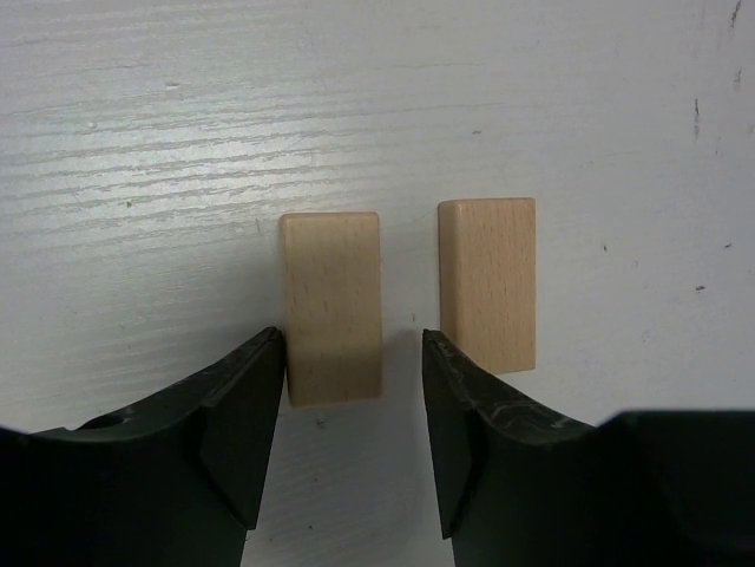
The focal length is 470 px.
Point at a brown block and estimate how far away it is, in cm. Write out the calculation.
Position in the image: (486, 233)
Edge pixels: (440, 285), (534, 285)
Span in pixels = 534 - 440 = 94 px
True span ≈ 3.2 cm
Depth = focal length × true span / span in pixels = 470 × 3.2 / 94 = 16.0 cm
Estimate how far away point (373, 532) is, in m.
0.168
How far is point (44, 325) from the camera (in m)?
0.134
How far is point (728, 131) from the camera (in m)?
0.186
